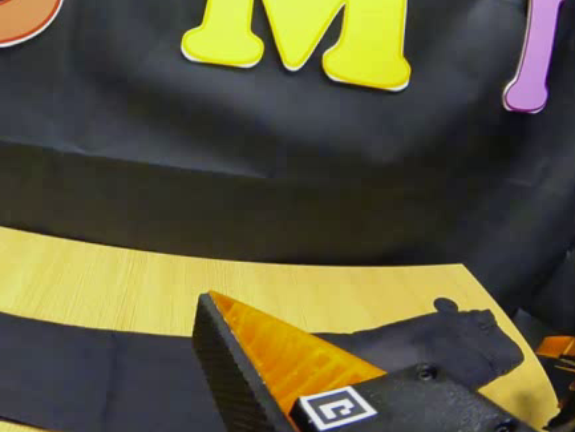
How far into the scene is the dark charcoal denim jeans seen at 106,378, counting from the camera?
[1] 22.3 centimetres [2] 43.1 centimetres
[2] 43.1 centimetres
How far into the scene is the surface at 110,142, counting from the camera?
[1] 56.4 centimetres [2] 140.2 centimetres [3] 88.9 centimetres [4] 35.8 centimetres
[1] 56.4 centimetres
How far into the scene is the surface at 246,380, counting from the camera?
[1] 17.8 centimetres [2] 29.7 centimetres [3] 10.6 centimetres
[3] 10.6 centimetres
